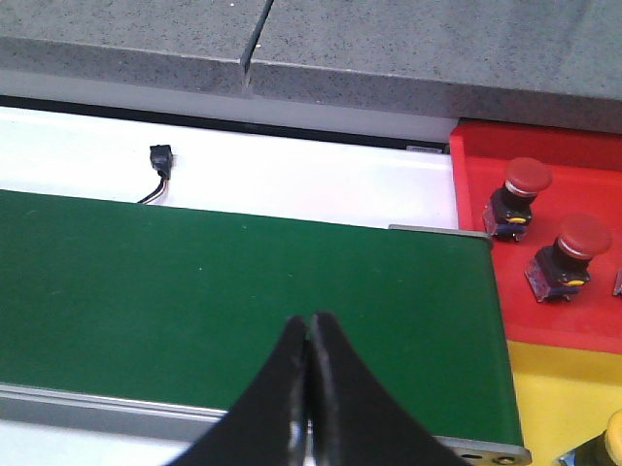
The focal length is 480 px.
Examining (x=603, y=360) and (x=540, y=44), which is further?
(x=540, y=44)

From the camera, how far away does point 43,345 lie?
0.298m

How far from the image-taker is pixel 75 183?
48.1cm

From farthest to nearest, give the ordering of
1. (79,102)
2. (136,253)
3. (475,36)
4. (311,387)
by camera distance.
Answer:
1. (79,102)
2. (475,36)
3. (136,253)
4. (311,387)

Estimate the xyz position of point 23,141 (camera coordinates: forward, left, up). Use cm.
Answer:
(52.0, 30.6, 8.7)

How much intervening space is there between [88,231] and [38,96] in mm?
286

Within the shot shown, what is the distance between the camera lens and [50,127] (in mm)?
536

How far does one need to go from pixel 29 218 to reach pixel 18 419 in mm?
142

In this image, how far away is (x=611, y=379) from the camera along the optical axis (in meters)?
0.357

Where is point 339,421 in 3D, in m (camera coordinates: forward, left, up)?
(0.070, -0.005, -0.029)

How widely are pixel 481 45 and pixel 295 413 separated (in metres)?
0.503

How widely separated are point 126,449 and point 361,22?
0.450 metres

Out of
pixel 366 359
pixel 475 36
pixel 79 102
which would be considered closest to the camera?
pixel 366 359

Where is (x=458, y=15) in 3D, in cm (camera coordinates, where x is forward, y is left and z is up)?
(53.3, -16.6, 22.9)

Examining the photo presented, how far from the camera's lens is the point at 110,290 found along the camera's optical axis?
324mm

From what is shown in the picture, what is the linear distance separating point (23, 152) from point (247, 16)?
0.277 meters

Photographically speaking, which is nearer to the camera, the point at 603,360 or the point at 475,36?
the point at 603,360

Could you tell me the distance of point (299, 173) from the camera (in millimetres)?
501

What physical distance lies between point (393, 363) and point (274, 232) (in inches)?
5.02

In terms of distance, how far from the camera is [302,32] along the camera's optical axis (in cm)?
49.7

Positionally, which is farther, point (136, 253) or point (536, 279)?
point (536, 279)

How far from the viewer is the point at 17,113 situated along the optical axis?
1.808ft

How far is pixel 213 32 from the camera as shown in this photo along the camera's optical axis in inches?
19.33
